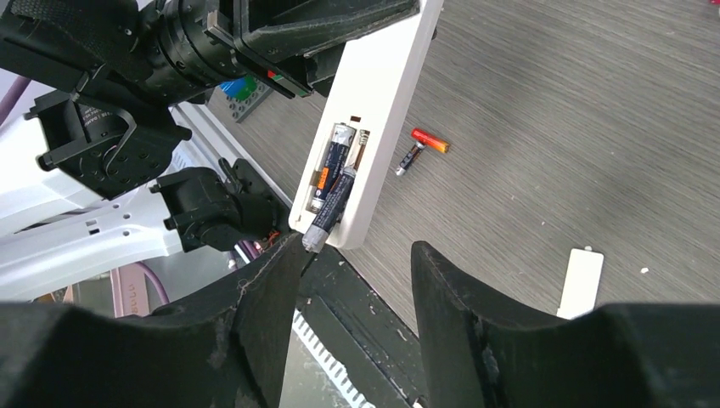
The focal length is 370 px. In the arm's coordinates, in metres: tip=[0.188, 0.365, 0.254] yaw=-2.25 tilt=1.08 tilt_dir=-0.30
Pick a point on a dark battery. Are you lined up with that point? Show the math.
Dark battery: pixel (409, 161)
Spot straight below the gripper: (500, 240)
Offset right in the image ≈ -0.089 m
Offset up in the image ≈ 0.083 m
Image right, in the arm's axes = (cos(yaw), sin(yaw)) = (cos(-2.25), sin(-2.25)) = (-0.628, -0.778)
Image up, in the arm's axes = (-sin(yaw), cos(yaw)) = (0.778, -0.628)
Move = offset right × image right + offset up × image up = -0.089 × (-0.628, -0.778) + 0.083 × (0.778, -0.628) = (0.120, 0.017) m
Target = tip + move = (0.188, 0.365) + (0.120, 0.017) = (0.308, 0.382) m
Distance to move = √(0.120² + 0.017²) = 0.121 m
Lined up (within 0.02 m)? 0.121 ≥ 0.02, so no
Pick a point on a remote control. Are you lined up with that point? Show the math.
Remote control: pixel (382, 103)
Spot straight below the gripper: (500, 240)
Offset right in the image ≈ 0.003 m
Offset up in the image ≈ 0.064 m
Image right, in the arm's axes = (cos(yaw), sin(yaw)) = (cos(-2.25), sin(-2.25)) = (-0.628, -0.778)
Image up, in the arm's axes = (-sin(yaw), cos(yaw)) = (0.778, -0.628)
Move = offset right × image right + offset up × image up = 0.003 × (-0.628, -0.778) + 0.064 × (0.778, -0.628) = (0.048, -0.043) m
Target = tip + move = (0.188, 0.365) + (0.048, -0.043) = (0.236, 0.322) m
Distance to move = √(0.048² + (-0.043)²) = 0.064 m
Lined up (within 0.02 m)? 0.064 ≥ 0.02, so no
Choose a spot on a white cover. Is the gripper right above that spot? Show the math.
White cover: pixel (582, 280)
Spot straight below the gripper: (500, 240)
Offset right in the image ≈ 0.065 m
Offset up in the image ≈ -0.033 m
Image right, in the arm's axes = (cos(yaw), sin(yaw)) = (cos(-2.25), sin(-2.25)) = (-0.628, -0.778)
Image up, in the arm's axes = (-sin(yaw), cos(yaw)) = (0.778, -0.628)
Move = offset right × image right + offset up × image up = 0.065 × (-0.628, -0.778) + (-0.033) × (0.778, -0.628) = (-0.066, -0.030) m
Target = tip + move = (0.188, 0.365) + (-0.066, -0.030) = (0.122, 0.335) m
Distance to move = √((-0.066)² + (-0.030)²) = 0.072 m
Lined up (within 0.02 m)? 0.072 ≥ 0.02, so no
